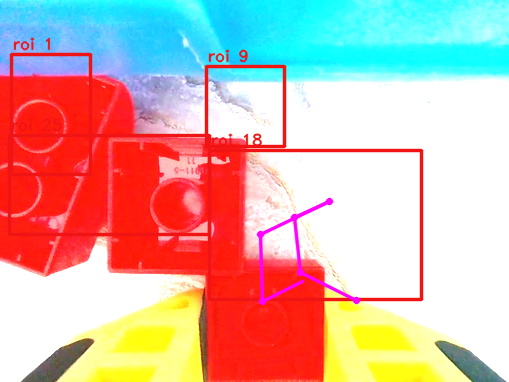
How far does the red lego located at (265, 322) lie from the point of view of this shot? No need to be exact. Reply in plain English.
It's 0.08 m away.

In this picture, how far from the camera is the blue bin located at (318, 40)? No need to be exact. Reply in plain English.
I'd estimate 0.06 m.

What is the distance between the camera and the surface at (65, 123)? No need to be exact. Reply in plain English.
I'd say 0.07 m.

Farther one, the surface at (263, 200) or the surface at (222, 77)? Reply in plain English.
It's the surface at (263, 200).

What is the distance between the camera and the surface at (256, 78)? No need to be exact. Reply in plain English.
0.07 m, roughly.

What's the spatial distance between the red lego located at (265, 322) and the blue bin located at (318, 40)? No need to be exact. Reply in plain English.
Around 0.07 m, point to point.

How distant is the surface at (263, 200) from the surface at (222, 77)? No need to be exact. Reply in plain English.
Straight line: 0.04 m.

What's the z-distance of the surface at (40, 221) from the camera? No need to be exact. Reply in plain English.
It's 0.08 m away.

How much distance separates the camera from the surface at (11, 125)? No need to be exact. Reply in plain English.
I'd estimate 0.07 m.

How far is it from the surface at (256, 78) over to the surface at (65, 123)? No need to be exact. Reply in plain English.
My estimate is 0.05 m.

